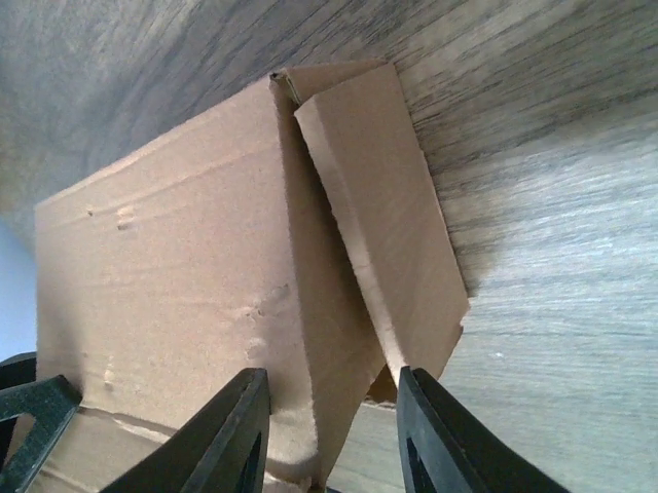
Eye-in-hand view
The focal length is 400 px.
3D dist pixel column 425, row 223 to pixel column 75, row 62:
0.22 m
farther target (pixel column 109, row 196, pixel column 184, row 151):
Pixel column 109, row 196
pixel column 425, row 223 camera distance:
0.12 m
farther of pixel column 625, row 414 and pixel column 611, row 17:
Pixel column 625, row 414
